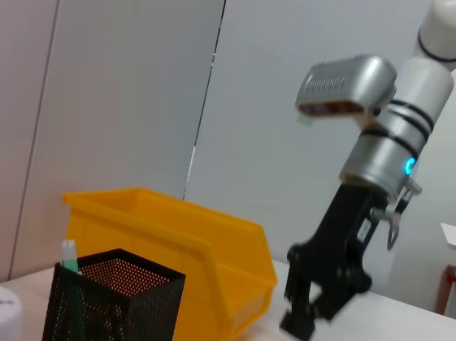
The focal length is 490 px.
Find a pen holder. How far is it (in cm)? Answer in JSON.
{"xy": [115, 311], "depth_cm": 33.6}
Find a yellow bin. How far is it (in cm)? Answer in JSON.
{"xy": [215, 306], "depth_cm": 46.1}
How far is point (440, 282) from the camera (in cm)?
246.0
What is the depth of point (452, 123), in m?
2.381
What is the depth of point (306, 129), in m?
0.845
